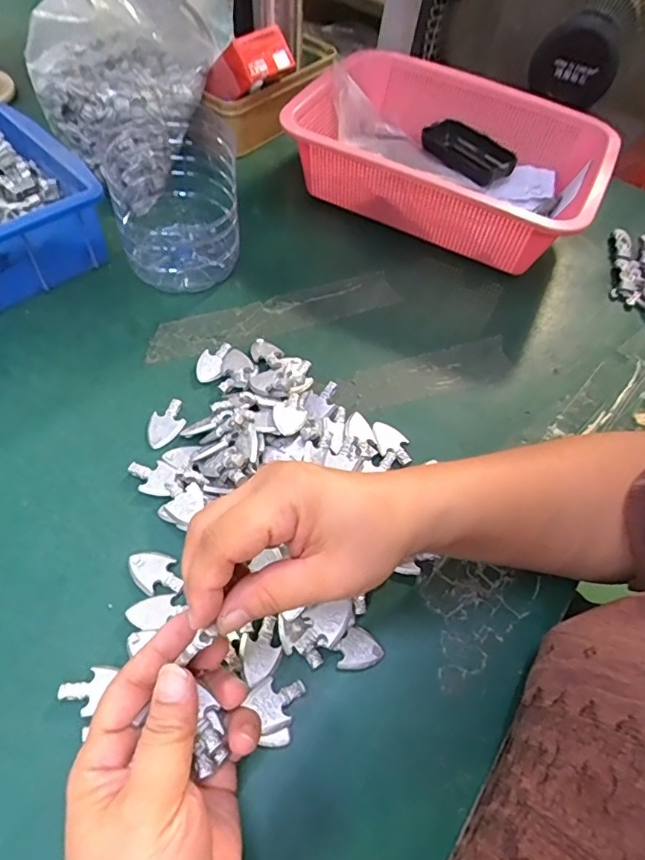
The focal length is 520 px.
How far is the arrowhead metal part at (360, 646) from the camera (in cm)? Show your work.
Edges: (335, 649), (383, 649)
True span ~ 2.8 cm
Span in pixels = 383 - 335 = 48 px
Depth = focal length * true span / span in pixels = 520 * 2.8 / 48 = 30.3 cm
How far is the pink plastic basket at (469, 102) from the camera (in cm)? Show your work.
Edges: (295, 95), (597, 214)
True span ~ 33.9 cm
Span in pixels = sqrt((597 - 295)**2 + (214 - 95)**2) = 325 px
Depth = focal length * true span / span in pixels = 520 * 33.9 / 325 = 54.2 cm
